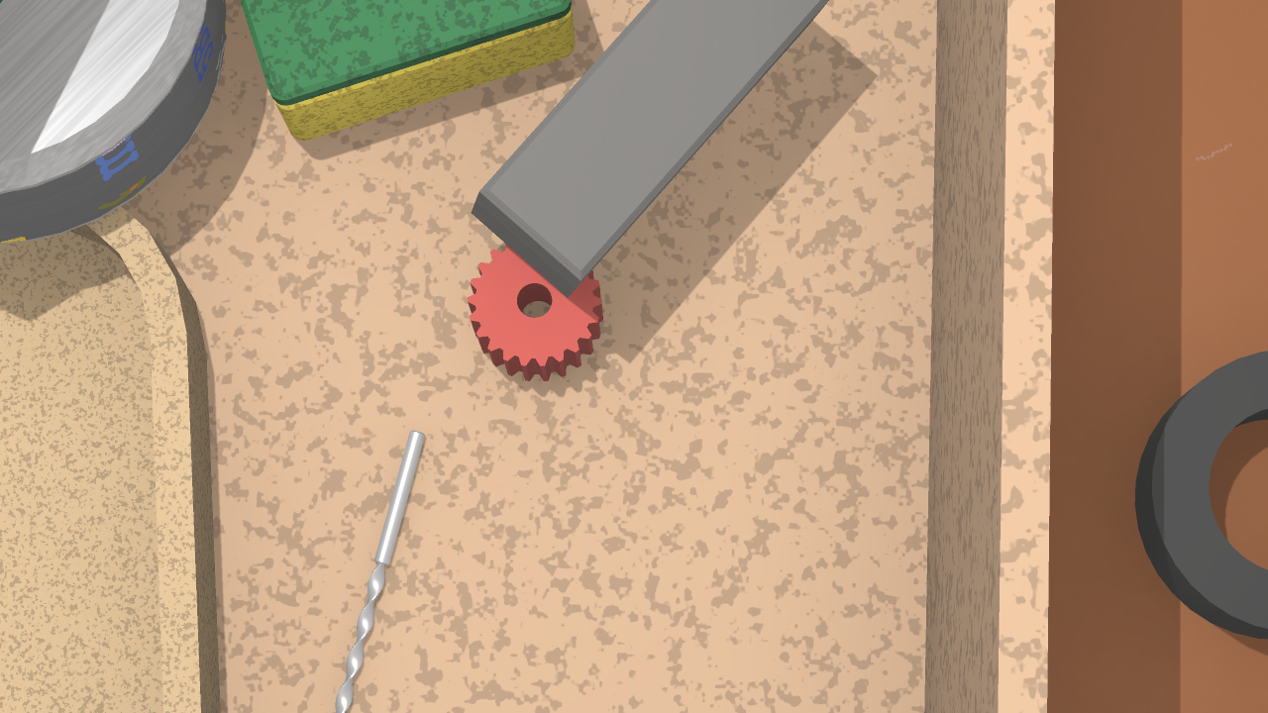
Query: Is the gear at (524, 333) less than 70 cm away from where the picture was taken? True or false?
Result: true
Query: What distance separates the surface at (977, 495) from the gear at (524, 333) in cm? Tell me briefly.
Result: Approximately 10.9 cm.
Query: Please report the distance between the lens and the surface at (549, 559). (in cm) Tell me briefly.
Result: 55.0 cm from the camera.
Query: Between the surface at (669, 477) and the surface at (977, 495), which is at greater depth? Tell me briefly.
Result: the surface at (669, 477)
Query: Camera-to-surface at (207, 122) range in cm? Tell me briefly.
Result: Looks like 56.4 cm.
